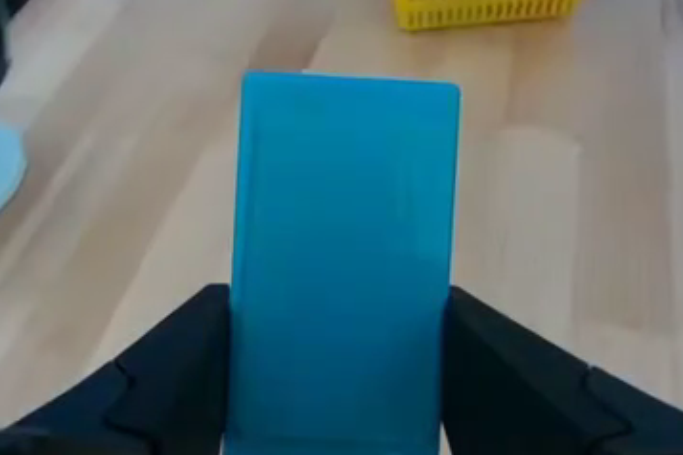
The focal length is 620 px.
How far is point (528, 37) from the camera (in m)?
0.445
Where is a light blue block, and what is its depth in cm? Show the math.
Pixel: (347, 138)
Endpoints: (234, 266), (448, 279)
Apparent size = √((448 − 234)² + (279 − 266)²) = 214 px
True size ≈ 3.3 cm
Depth = focal length × true size ÷ apparent size = 620 × 3.3 ÷ 214 = 9.6 cm
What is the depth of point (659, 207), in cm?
34.3
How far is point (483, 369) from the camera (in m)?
0.082
